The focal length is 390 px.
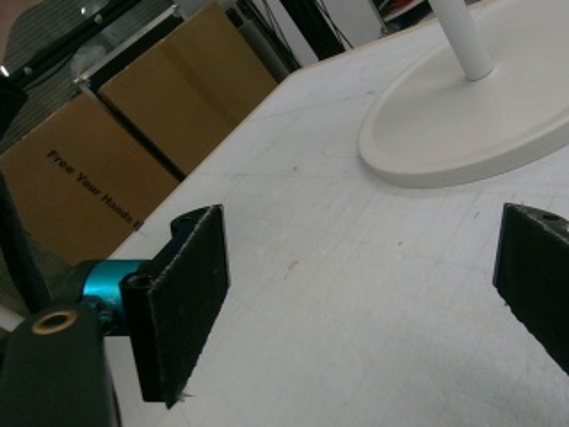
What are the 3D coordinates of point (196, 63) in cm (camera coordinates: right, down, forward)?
(-42.1, -72.8, 191.5)

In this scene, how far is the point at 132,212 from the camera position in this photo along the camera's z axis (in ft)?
6.326

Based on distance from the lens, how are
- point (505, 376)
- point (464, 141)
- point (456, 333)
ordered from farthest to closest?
point (464, 141) → point (456, 333) → point (505, 376)

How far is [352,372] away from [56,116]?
193.3 centimetres

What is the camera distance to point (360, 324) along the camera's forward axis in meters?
0.193

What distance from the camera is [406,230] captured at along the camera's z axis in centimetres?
22.0

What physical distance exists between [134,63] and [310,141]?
1696 mm

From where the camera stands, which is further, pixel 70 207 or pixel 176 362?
pixel 70 207

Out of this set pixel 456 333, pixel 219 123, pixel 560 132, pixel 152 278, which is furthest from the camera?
pixel 219 123

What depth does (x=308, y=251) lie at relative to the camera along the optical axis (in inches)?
10.64

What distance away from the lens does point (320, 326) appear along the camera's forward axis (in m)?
0.211

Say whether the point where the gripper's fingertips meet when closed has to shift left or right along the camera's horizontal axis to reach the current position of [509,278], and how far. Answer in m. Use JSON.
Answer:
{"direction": "right", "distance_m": 0.038}

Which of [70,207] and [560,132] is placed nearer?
[560,132]

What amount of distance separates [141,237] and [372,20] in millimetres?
2189

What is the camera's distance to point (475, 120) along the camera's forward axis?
22.9 centimetres

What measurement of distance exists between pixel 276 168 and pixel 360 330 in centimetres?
26.3

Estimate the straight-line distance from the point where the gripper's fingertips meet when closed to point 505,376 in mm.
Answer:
82

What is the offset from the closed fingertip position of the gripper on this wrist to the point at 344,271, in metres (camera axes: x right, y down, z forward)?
(0.016, 0.028, 0.119)

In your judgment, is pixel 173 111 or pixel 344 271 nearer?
pixel 344 271

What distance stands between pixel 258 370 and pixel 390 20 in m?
2.634

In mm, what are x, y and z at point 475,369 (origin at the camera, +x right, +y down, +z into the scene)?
(72, 59, 140)

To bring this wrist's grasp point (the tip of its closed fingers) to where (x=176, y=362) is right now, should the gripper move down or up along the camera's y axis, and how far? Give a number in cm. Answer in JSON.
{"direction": "down", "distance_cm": 2.2}

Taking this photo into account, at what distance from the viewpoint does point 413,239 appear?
21.1cm

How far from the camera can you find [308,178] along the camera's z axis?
13.99 inches

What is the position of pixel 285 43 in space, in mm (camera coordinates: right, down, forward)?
(6, -605, 1379)

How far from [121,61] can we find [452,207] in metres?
2.094

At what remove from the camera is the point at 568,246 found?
71 millimetres
